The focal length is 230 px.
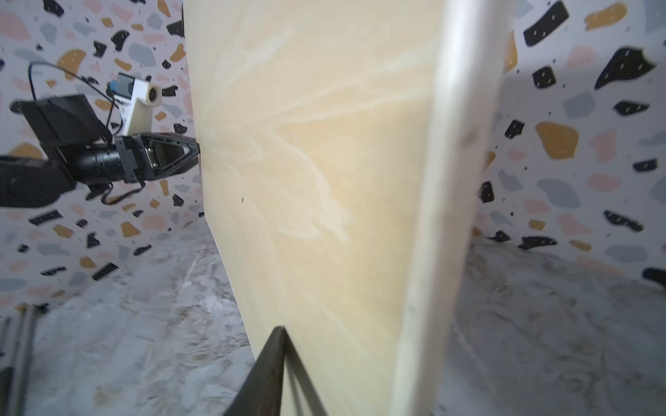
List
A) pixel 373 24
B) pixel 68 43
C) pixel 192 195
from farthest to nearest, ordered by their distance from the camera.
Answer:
pixel 192 195, pixel 68 43, pixel 373 24

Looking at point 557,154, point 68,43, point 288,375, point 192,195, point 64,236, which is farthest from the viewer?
point 192,195

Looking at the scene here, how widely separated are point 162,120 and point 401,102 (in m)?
0.887

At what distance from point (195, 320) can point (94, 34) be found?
2.310 feet

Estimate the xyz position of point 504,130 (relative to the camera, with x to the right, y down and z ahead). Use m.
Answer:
(0.286, -0.116, 0.378)

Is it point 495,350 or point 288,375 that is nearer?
point 288,375

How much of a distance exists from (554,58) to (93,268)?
1.100m

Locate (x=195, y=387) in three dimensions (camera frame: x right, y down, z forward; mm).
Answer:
(-202, 256, 353)

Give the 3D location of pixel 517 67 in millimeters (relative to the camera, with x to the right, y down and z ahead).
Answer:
(270, -186, 333)

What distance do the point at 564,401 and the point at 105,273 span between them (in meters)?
1.025

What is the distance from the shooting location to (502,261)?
40.9 cm

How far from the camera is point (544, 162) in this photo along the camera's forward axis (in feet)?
1.188

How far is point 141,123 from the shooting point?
36.6cm

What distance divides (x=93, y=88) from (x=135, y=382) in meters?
0.661

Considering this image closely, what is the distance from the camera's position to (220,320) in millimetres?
439

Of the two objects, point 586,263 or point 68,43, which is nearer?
point 586,263

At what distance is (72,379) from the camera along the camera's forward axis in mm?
409

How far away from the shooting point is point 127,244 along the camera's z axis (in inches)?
28.26

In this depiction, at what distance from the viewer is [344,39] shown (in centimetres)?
4.3

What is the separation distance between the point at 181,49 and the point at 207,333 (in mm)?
756

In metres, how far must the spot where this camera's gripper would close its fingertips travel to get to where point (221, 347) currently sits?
0.392

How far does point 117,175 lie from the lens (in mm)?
370

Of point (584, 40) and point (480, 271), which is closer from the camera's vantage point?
point (584, 40)

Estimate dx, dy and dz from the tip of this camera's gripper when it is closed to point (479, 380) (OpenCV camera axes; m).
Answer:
(0.186, 0.149, 0.193)

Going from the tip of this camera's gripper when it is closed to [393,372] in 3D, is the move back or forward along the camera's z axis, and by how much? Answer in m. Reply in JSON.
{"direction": "back", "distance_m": 0.045}

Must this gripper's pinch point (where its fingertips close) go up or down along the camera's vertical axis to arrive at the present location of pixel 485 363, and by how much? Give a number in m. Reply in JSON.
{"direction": "down", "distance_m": 0.138}

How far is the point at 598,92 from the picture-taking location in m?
0.294
